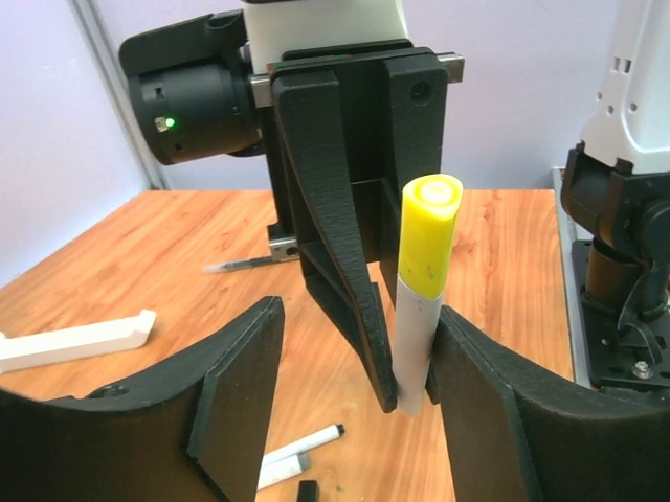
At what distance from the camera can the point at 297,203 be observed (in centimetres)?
18.3

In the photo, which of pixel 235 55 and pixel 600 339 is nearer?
pixel 235 55

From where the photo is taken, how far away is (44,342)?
47.5 centimetres

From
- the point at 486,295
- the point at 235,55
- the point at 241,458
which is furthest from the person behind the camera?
the point at 486,295

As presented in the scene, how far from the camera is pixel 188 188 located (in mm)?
902

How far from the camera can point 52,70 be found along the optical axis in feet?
2.36

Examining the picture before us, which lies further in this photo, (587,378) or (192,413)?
(587,378)

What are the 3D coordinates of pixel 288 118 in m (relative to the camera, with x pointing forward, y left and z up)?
(0.150, 0.015, 0.043)

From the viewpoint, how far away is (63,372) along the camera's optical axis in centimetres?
46.1

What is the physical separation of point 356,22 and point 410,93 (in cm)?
3.4

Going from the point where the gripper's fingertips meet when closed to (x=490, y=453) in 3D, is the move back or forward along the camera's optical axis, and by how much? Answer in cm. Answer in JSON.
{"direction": "back", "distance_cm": 6.9}

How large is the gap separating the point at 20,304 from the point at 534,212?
0.66m

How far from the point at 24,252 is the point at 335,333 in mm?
528

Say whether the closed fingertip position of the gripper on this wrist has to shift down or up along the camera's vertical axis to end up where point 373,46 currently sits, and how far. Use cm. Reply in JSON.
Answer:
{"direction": "up", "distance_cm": 9.5}

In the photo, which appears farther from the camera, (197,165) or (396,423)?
(197,165)

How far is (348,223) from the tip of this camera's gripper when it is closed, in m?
0.03

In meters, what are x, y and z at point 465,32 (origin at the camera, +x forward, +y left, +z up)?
(0.597, -0.175, 0.293)

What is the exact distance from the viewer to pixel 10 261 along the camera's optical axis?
2.200 feet

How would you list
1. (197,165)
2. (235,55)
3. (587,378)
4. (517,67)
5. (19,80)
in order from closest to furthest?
(235,55) → (587,378) → (517,67) → (19,80) → (197,165)

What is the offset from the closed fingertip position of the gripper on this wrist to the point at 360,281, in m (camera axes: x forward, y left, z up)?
(0.013, -0.002, 0.009)

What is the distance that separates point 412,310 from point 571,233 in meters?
0.47

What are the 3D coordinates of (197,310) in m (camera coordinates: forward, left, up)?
(0.511, 0.152, -0.066)

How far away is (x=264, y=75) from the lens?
0.16 metres

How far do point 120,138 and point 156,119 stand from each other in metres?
0.70

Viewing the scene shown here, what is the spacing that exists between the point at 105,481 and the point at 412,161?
0.14m

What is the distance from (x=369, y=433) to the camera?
33.7 centimetres

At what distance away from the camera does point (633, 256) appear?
326 mm
